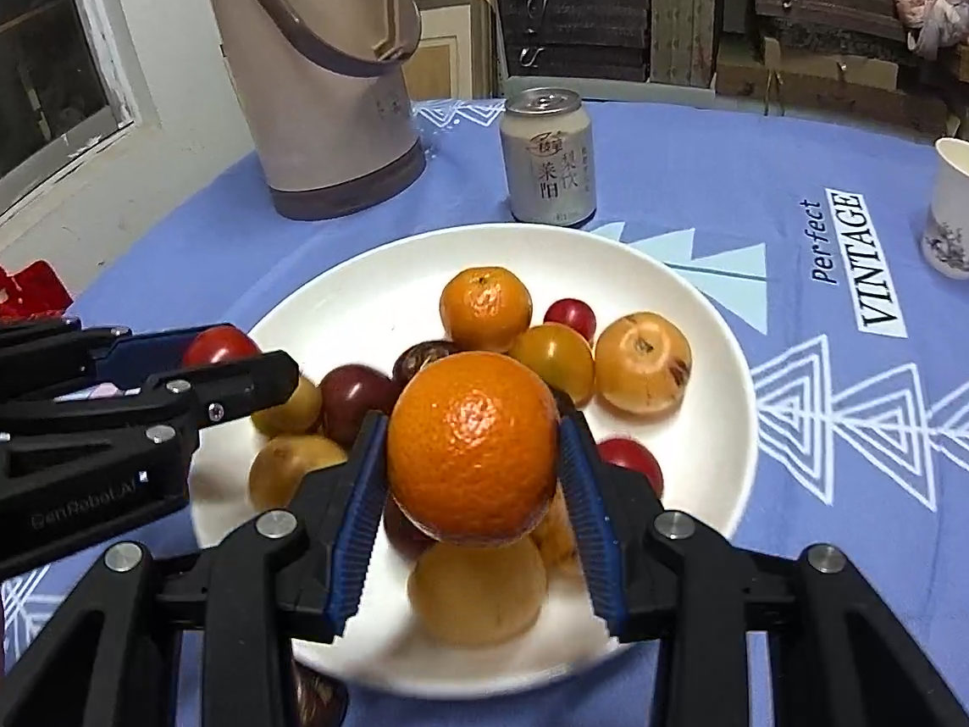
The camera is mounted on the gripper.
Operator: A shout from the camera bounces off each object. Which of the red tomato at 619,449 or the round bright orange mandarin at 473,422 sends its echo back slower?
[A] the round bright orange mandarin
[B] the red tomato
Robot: B
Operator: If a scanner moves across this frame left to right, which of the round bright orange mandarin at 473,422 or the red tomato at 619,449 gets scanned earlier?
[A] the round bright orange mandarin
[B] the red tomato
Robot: A
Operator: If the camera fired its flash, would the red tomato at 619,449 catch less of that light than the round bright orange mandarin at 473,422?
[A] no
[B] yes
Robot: B
